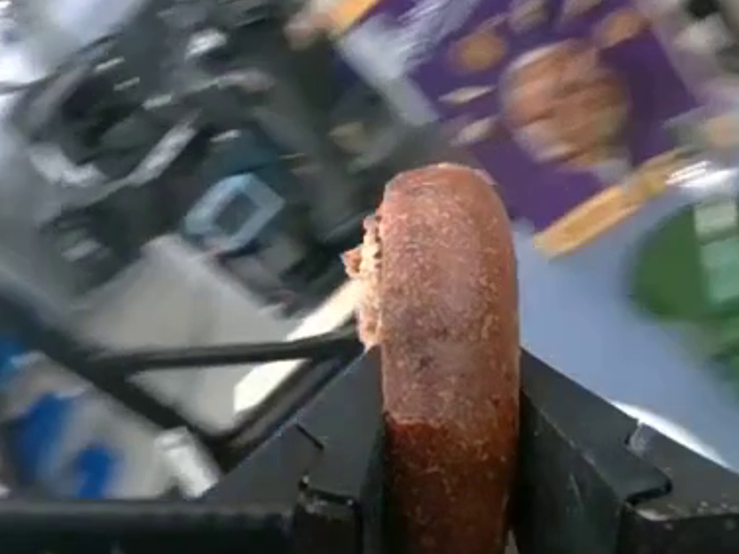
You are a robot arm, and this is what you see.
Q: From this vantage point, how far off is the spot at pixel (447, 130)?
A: Approx. 53.8 centimetres
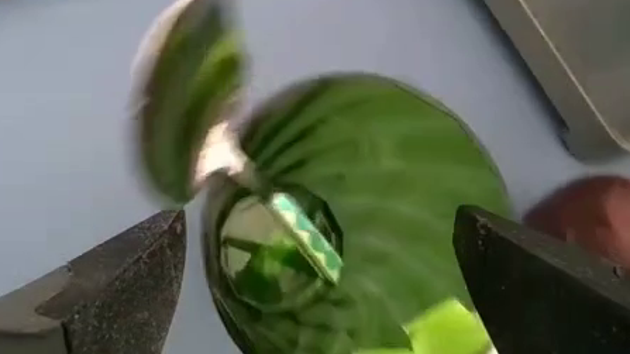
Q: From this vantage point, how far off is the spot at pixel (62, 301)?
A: Approx. 6.0 centimetres
